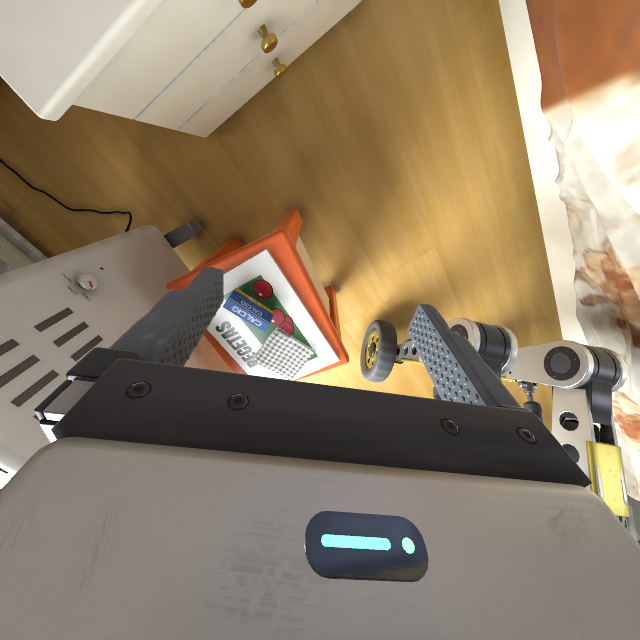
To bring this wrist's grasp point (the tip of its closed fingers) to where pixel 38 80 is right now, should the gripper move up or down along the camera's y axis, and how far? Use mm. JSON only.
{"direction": "up", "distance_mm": 210}

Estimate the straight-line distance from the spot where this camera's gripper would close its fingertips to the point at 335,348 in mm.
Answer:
424

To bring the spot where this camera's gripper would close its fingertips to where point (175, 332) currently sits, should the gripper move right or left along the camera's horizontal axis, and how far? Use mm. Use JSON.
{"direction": "left", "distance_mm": 52}

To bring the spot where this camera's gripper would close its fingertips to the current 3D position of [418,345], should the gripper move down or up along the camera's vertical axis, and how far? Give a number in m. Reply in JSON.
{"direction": "down", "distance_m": 0.025}

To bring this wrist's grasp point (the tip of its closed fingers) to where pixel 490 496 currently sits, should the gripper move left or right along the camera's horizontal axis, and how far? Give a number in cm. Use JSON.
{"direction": "right", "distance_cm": 3.1}

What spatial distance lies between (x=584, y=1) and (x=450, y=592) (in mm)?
673

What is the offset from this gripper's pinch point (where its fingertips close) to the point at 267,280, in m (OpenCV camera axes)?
(-0.097, -0.062, 0.329)

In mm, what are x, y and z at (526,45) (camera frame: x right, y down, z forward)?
(385, -512, 490)

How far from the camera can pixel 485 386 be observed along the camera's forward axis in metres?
0.099

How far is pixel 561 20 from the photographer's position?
0.380m

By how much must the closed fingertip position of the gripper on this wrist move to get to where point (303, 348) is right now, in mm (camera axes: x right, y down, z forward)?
(-36, 70, 397)

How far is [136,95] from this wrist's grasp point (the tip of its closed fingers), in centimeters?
40.5

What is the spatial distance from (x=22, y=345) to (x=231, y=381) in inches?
19.05

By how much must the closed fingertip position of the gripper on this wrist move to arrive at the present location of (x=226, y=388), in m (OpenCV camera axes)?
(-0.023, 0.026, -0.092)

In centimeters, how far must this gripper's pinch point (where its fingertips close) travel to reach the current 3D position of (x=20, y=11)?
35.9

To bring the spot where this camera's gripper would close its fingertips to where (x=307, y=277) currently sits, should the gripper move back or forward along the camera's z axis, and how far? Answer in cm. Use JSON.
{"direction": "forward", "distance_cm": 33.8}

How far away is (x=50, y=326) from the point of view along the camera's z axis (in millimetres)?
395

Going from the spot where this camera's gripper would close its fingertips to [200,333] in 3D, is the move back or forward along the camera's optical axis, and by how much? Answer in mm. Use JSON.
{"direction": "back", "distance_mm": 35}

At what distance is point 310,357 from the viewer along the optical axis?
571 mm

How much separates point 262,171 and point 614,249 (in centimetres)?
79.6
